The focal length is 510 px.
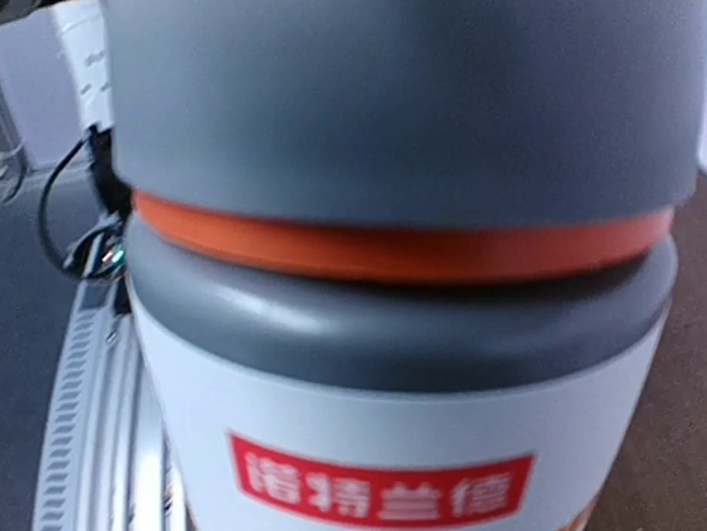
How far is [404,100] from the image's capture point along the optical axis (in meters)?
0.034

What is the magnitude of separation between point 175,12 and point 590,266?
0.133ft

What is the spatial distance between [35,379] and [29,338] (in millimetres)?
54

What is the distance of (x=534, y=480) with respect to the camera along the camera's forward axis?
44 mm

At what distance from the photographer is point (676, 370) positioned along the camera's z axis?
0.394 metres

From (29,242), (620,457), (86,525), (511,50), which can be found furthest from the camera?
(29,242)

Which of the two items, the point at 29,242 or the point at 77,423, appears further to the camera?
the point at 29,242

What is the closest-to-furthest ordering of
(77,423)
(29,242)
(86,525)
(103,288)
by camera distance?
1. (86,525)
2. (77,423)
3. (103,288)
4. (29,242)

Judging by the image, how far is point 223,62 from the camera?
0.036m

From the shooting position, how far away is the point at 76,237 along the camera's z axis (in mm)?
537

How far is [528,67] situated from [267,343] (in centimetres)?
2.9

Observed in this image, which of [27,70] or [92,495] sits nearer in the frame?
[92,495]

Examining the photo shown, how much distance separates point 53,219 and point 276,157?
2.108 ft

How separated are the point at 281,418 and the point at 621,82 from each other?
0.040m

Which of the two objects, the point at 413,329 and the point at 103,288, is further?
the point at 103,288

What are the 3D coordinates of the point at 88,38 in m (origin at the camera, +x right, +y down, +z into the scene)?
(-0.233, -0.198, 0.377)

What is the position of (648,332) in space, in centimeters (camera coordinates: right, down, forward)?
(3.0, 0.7, 4.6)

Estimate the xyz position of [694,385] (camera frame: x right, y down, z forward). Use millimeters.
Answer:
(306, 108, 381)

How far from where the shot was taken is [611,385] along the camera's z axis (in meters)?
0.044

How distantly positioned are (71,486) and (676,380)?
513mm

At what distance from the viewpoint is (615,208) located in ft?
0.129

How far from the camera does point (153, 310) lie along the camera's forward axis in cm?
4.7

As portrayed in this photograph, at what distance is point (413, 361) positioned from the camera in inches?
1.51
